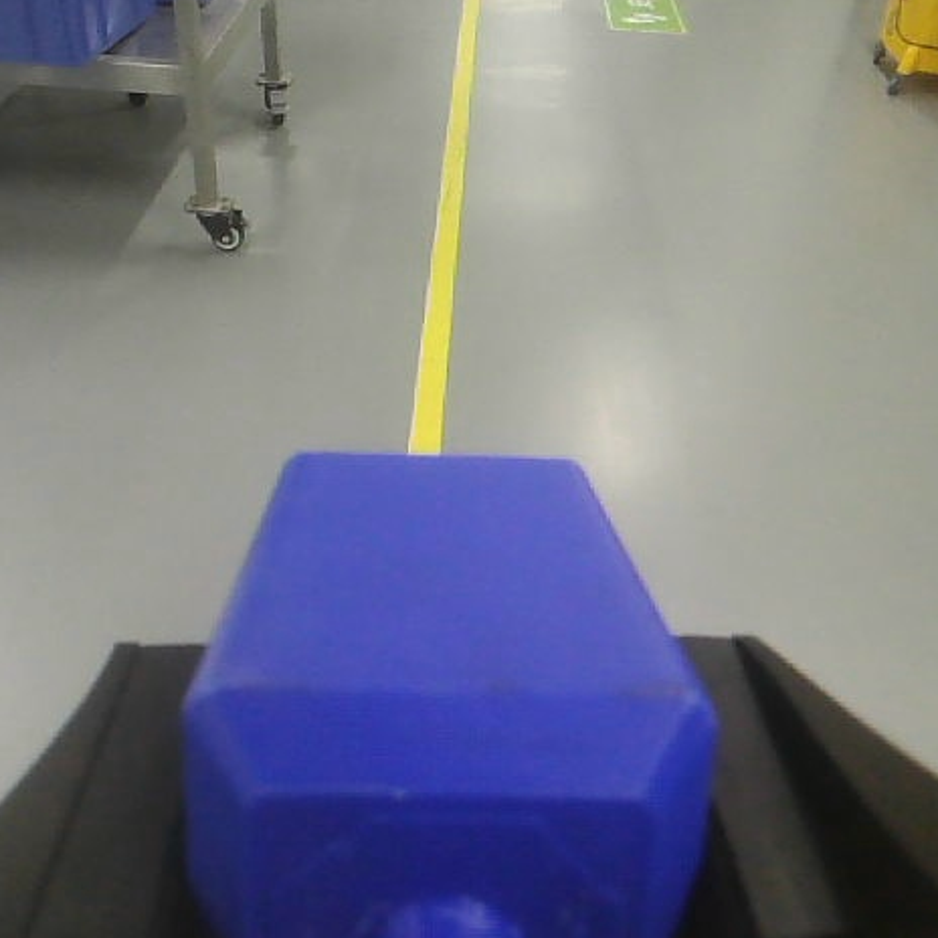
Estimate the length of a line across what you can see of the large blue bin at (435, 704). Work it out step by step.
Actual size ≈ 4.0 cm
Opposite edges: (186, 704), (710, 704)
Size in the image = 710 − 186 = 524 px
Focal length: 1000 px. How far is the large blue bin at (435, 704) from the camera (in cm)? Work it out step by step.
Distance = focal length × actual size / size in the image = 1000 × 4.0 / 524 = 7.6 cm
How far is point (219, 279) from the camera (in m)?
2.128
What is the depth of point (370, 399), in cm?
209.9
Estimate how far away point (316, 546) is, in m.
0.101
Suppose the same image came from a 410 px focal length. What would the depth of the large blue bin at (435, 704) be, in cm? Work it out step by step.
Distance = focal length × actual size / size in the image = 410 × 4.0 / 524 = 3.1 cm
